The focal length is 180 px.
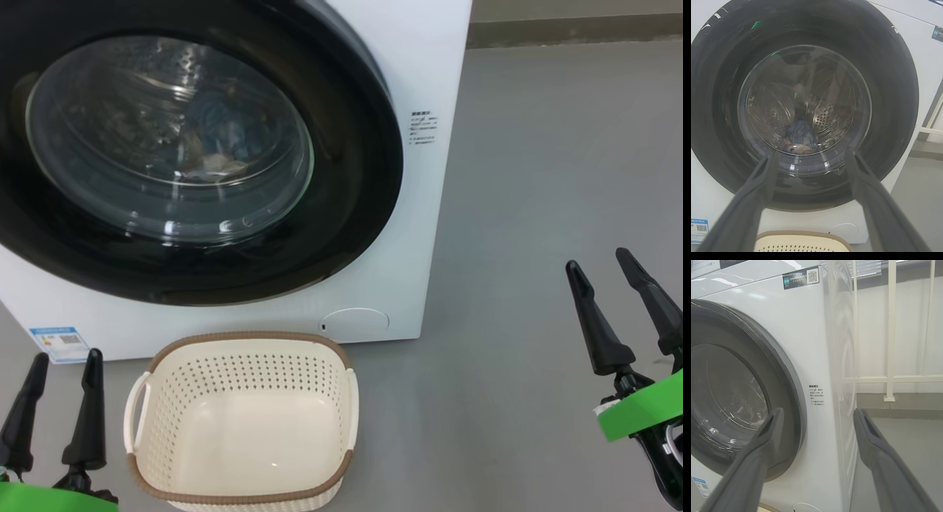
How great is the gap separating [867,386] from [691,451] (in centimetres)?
114.9

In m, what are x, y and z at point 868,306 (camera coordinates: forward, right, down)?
(1.166, 0.325, -0.505)

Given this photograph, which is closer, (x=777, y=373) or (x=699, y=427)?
(x=777, y=373)

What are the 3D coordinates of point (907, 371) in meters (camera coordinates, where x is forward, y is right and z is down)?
(1.209, 0.611, -0.093)

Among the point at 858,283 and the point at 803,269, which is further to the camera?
the point at 858,283

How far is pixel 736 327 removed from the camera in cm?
32.7

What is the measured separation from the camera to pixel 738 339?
34.4cm

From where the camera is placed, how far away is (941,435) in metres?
0.928

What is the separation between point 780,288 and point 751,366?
15.8cm

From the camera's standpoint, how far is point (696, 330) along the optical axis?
37.8cm

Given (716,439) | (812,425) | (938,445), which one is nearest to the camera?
(812,425)

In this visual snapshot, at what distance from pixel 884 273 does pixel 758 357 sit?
110.1 centimetres

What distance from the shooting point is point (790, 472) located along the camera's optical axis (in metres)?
0.469

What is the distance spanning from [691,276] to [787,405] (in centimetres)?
33.8

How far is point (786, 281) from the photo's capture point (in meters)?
0.318

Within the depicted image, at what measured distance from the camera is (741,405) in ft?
1.682

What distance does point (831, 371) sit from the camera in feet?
1.167

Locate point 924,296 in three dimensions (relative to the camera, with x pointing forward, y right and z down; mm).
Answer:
(1065, 631, -524)

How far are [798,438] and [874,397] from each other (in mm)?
1067

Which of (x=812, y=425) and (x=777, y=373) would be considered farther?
(x=812, y=425)

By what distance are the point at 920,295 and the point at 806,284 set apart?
1050 mm

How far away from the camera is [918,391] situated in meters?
1.270

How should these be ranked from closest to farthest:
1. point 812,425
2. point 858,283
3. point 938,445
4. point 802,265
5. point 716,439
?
point 802,265 → point 812,425 → point 716,439 → point 938,445 → point 858,283
